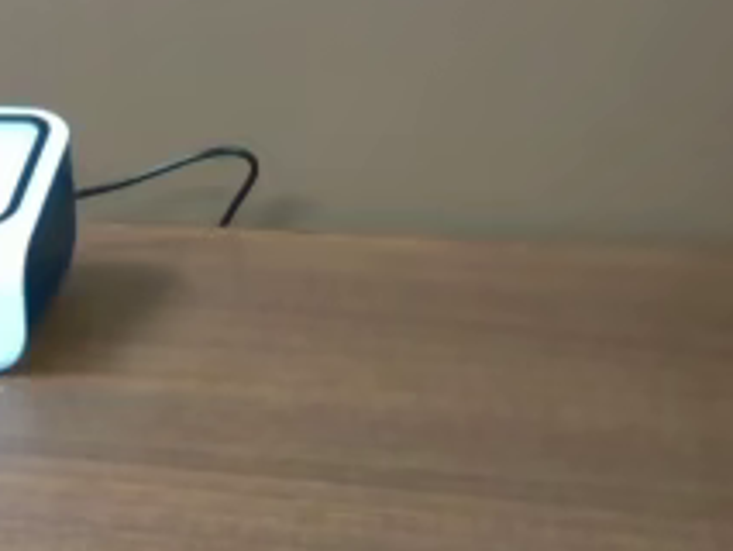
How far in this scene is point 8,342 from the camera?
490mm

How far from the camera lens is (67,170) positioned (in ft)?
1.753

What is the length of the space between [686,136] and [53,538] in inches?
15.87

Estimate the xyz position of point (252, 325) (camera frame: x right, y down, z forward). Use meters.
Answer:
(-0.056, 0.024, 0.544)

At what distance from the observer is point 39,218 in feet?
1.630

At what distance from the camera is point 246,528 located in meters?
0.406

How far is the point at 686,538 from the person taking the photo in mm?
407

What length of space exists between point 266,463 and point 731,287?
27.5cm

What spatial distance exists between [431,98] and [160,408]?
0.247 metres

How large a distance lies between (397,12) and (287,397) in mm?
234

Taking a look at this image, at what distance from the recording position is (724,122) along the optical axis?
2.024 ft

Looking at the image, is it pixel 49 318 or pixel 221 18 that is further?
pixel 221 18

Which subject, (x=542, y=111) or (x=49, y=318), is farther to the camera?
(x=542, y=111)

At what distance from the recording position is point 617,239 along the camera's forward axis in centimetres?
64.7

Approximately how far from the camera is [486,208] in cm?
64.9

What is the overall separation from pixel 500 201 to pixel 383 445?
0.231m

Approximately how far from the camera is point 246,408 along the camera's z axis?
477 mm

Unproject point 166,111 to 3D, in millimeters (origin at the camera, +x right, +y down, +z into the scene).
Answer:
(-116, -95, 639)

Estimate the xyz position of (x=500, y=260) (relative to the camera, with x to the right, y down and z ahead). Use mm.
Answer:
(72, -9, 612)

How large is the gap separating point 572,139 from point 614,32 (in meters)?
0.062
